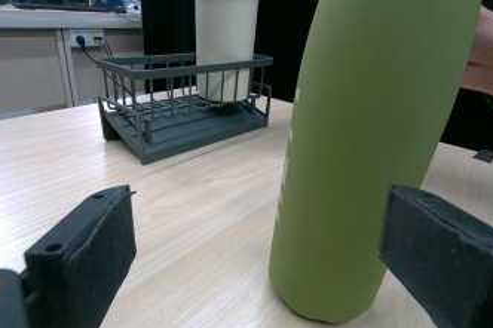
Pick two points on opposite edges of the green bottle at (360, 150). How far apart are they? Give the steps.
Real span ≈ 6.3 cm
Opposite edges: (290, 132), (426, 168)
Span in pixels = sqrt((426 - 290)^2 + (168 - 132)^2) = 141 px
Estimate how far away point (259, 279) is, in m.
0.222
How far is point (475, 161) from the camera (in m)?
0.443
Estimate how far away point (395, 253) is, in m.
0.092
